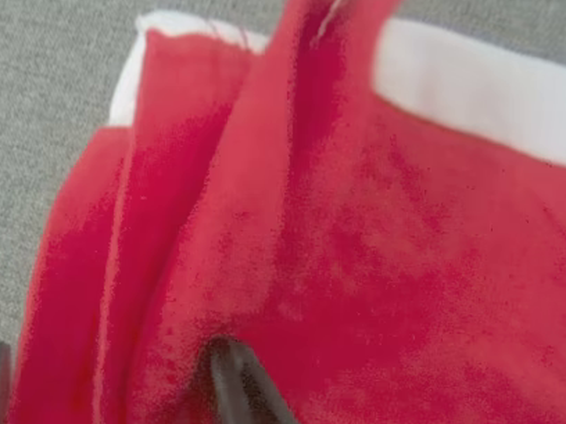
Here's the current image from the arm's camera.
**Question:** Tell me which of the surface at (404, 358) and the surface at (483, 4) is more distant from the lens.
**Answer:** Of the surface at (404, 358) and the surface at (483, 4), the one with the larger depth is the surface at (483, 4).

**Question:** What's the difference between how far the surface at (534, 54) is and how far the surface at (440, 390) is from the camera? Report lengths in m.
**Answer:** The difference in camera distance, the surface at (534, 54) minus the surface at (440, 390), is 0.030 m.

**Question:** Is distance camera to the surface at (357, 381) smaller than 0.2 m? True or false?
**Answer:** True

